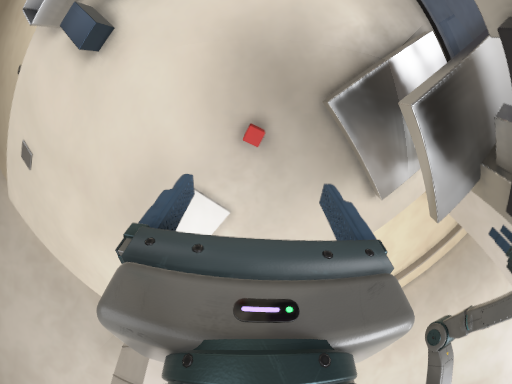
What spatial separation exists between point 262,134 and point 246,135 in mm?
25

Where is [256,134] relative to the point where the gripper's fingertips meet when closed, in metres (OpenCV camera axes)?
(-0.001, -0.088, 0.134)

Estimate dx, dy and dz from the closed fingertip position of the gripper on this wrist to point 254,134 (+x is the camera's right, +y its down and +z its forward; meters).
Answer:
(-0.004, -0.088, 0.134)

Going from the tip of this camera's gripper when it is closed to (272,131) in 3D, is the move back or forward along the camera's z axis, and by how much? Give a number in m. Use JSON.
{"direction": "forward", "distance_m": 0.158}

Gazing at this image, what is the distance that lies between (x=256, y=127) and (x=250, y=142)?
0.026 meters

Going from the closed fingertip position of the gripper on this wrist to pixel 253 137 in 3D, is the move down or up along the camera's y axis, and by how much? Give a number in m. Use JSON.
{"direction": "up", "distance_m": 0.084}

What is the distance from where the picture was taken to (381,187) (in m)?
0.341

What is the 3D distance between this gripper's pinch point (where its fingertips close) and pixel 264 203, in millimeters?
229

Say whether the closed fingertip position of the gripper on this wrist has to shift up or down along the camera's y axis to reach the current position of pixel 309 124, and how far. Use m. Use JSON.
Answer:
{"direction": "up", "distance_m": 0.114}

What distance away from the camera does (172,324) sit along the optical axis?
0.135ft

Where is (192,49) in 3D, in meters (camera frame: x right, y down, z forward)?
(-0.105, -0.237, 0.251)

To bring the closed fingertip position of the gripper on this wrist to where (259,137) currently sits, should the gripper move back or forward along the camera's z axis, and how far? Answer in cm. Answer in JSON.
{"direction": "forward", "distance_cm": 13.6}

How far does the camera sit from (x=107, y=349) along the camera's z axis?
58.18 inches

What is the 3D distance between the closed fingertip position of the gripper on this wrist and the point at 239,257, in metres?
0.100

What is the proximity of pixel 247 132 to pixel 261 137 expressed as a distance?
0.077 ft

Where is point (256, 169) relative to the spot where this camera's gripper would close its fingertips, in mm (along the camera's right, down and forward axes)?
(-1, -39, 192)

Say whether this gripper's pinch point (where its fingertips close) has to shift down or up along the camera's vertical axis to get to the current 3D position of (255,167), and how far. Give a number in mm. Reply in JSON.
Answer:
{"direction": "up", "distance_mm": 42}

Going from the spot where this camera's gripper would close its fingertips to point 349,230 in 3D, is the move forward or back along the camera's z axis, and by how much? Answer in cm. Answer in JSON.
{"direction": "back", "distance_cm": 5.5}

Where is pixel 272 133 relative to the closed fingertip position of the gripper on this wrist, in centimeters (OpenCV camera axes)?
(2.6, -9.8, 16.0)

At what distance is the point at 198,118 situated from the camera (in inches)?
12.21
